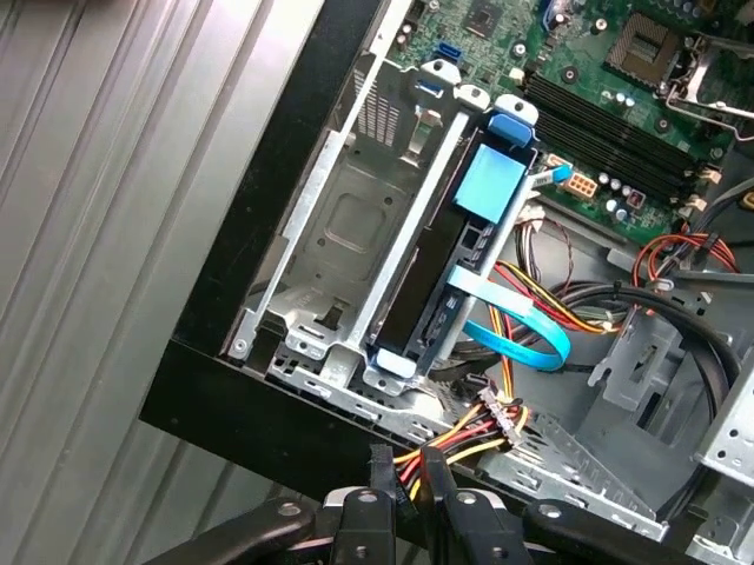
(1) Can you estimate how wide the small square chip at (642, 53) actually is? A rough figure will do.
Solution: about 4 cm
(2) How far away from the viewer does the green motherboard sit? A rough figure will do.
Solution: about 32 cm
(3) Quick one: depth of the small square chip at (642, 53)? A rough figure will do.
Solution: about 32 cm
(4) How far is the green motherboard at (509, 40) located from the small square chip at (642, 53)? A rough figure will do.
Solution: about 9 cm
